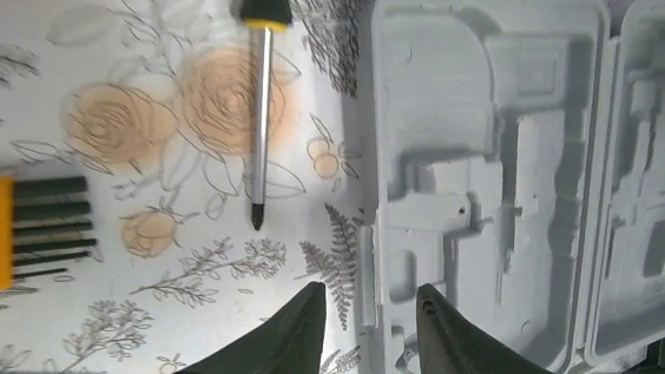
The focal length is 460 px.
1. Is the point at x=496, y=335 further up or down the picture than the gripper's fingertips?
down
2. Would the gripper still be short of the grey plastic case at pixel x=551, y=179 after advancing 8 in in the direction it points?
no
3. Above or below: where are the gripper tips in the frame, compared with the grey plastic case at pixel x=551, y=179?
below
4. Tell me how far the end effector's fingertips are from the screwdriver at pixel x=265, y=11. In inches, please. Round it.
roughly 4 in
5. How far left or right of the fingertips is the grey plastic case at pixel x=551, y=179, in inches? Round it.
4 in to the right
